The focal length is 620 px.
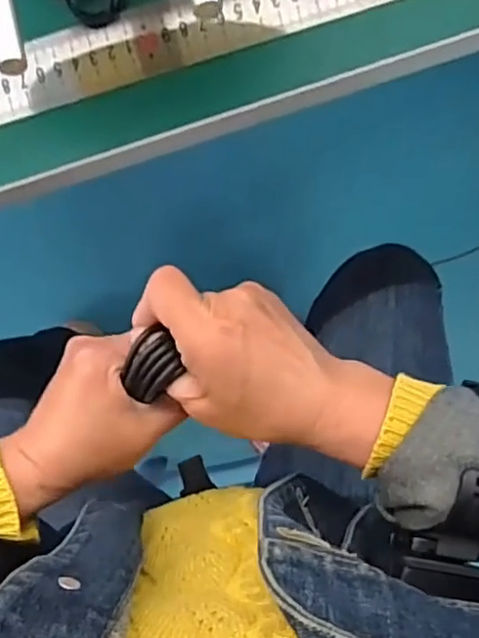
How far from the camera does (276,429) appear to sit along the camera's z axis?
28.8 cm

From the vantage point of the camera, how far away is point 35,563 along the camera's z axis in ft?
0.689

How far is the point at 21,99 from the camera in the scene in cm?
36.3

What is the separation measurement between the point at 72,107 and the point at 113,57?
0.034 m

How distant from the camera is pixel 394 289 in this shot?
582mm

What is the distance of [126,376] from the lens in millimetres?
307

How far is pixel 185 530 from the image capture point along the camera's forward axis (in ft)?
1.048

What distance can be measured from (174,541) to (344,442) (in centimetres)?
10.5

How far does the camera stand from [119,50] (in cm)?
36.4

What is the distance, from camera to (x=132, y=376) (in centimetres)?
30.6

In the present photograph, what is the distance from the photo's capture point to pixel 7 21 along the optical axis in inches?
7.33

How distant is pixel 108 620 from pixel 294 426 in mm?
133

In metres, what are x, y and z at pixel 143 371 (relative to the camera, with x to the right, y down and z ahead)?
(-0.048, 0.029, 0.304)

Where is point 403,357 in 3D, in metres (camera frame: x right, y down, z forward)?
(0.141, 0.040, 0.543)

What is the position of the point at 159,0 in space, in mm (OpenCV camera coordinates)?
(-43, -160, 369)
